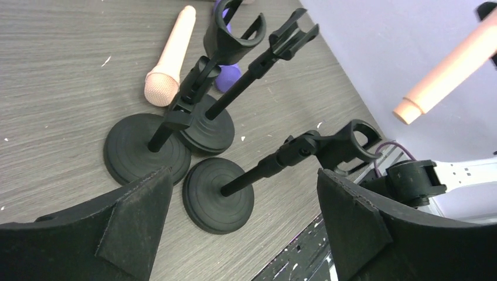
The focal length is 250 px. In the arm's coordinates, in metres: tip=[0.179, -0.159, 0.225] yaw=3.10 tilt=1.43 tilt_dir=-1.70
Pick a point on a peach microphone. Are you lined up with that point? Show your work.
Peach microphone: pixel (473, 52)
Where the gripper would land if lowered straight down: (149, 232)
Error right in the image ≈ 0.231 m
Error up in the image ≈ 0.162 m
Image right, in the arm's axes = (cos(yaw), sin(yaw)) = (cos(3.10), sin(3.10)) = (-0.999, 0.042)
Image up, in the arm's axes = (-sin(yaw), cos(yaw)) = (-0.042, -0.999)
Move = error right × image right + error up × image up = 0.231 × (-0.999, 0.042) + 0.162 × (-0.042, -0.999) = (-0.238, -0.152) m
Goal = tip + move = (0.179, -0.159) + (-0.238, -0.152) = (-0.059, -0.311) m
Length of the move = √((-0.238)² + (-0.152)²) = 0.282 m
Lined up (within 0.02 m)? 0.282 ≥ 0.02, so no
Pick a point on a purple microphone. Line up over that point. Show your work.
Purple microphone: pixel (230, 75)
Where the gripper would land if lowered straight down: (149, 232)
Error right in the image ≈ 0.073 m
Error up in the image ≈ 0.261 m
Image right, in the arm's axes = (cos(yaw), sin(yaw)) = (cos(3.10), sin(3.10)) = (-0.999, 0.042)
Image up, in the arm's axes = (-sin(yaw), cos(yaw)) = (-0.042, -0.999)
Move = error right × image right + error up × image up = 0.073 × (-0.999, 0.042) + 0.261 × (-0.042, -0.999) = (-0.084, -0.258) m
Goal = tip + move = (0.179, -0.159) + (-0.084, -0.258) = (0.095, -0.417) m
Length of the move = √((-0.084)² + (-0.258)²) = 0.271 m
Lined up already (within 0.02 m)? 0.271 ≥ 0.02, so no
